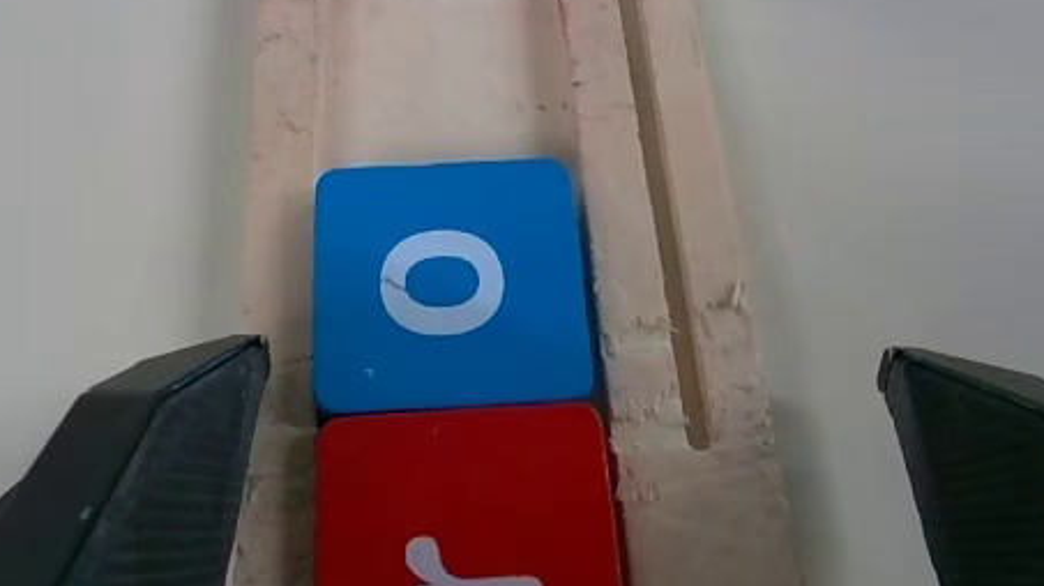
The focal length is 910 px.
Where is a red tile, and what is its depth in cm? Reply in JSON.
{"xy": [494, 499], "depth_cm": 9.3}
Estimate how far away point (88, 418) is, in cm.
7.2
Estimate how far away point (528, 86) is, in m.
0.123
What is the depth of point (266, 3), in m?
0.124
